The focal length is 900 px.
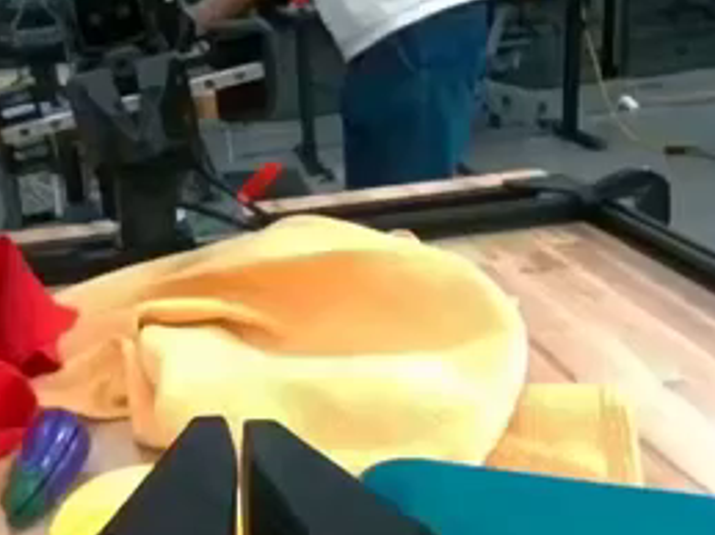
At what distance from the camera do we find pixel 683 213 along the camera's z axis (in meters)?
3.42

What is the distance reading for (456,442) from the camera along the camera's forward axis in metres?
0.41

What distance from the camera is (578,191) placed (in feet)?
2.68

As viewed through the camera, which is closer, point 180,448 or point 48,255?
point 180,448

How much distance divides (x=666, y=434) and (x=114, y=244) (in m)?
0.46

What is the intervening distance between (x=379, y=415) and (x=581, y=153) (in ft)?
12.67

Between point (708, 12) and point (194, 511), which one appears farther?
point (708, 12)

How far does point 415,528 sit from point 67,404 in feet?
1.51

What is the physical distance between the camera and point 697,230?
3.27 m

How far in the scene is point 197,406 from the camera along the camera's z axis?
0.45m

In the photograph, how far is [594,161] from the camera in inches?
159.02

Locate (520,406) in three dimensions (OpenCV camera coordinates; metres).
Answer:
(0.077, 0.069, 0.464)

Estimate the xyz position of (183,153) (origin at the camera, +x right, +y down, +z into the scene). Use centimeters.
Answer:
(-13.9, -9.1, 70.8)

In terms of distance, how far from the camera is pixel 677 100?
4866mm

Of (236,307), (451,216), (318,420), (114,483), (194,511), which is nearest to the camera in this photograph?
(194,511)

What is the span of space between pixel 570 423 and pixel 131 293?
0.29m

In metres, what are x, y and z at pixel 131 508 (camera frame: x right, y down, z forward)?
(-0.020, 0.021, 0.077)

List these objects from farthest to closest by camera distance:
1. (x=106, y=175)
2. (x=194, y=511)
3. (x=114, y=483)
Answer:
(x=106, y=175) > (x=114, y=483) > (x=194, y=511)

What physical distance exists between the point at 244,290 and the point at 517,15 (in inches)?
170.91

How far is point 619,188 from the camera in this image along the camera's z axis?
0.81 meters

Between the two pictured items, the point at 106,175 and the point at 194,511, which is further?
the point at 106,175

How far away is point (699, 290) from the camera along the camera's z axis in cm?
64.8

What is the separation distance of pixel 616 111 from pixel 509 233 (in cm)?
419.5
